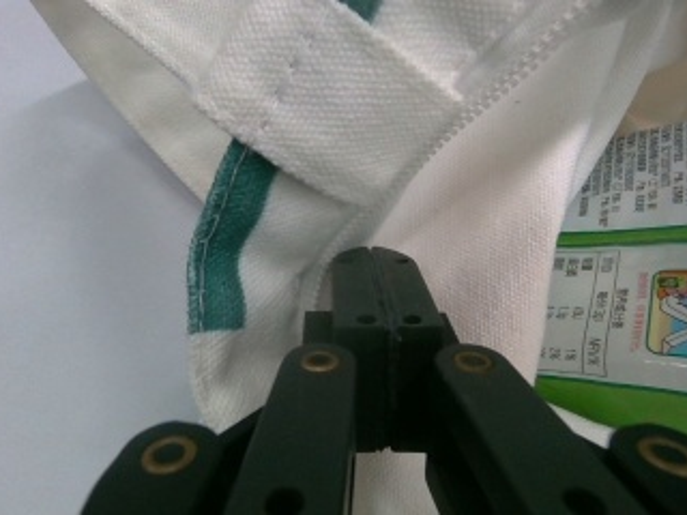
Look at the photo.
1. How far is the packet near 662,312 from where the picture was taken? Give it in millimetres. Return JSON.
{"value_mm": 124}
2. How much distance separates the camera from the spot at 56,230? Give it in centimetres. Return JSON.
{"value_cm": 15.1}
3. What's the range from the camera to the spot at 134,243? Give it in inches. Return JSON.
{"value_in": 6.1}
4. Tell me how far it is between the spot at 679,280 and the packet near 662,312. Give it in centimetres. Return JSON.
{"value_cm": 1.0}
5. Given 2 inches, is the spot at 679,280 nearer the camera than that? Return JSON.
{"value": false}
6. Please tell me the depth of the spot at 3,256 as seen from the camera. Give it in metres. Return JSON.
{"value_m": 0.145}
